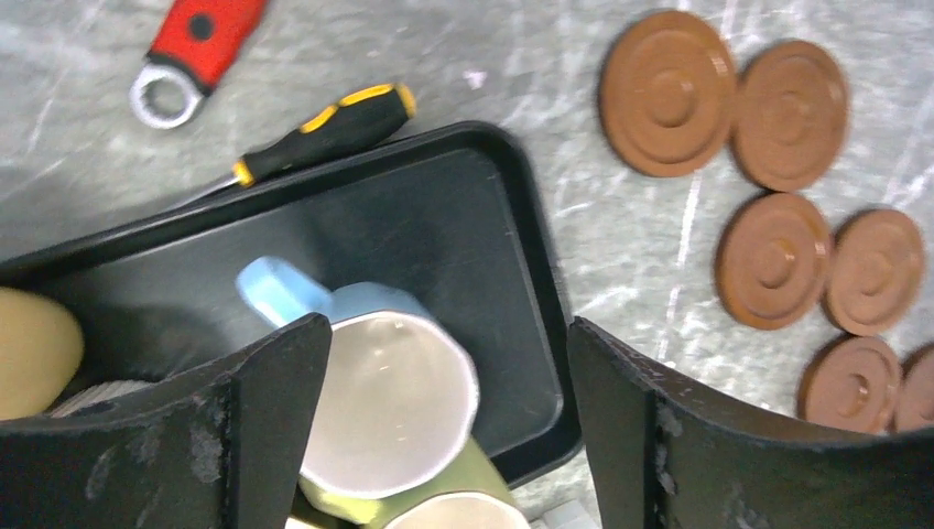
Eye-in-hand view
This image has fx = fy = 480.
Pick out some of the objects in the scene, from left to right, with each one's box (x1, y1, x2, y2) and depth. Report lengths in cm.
black tray: [0, 122, 582, 486]; 30.7 cm
yellow mug: [0, 287, 84, 421]; 22.3 cm
red black tool: [130, 0, 268, 129]; 24.3 cm
black yellow screwdriver: [173, 84, 416, 208]; 25.9 cm
blue mug: [237, 257, 479, 514]; 24.3 cm
brown round coaster: [599, 11, 737, 177]; 32.7 cm
brown round coaster: [716, 193, 832, 330]; 37.6 cm
brown round coaster: [732, 41, 848, 192]; 35.9 cm
brown round coaster: [799, 337, 902, 433]; 42.2 cm
brown round coaster: [825, 209, 925, 336]; 40.9 cm

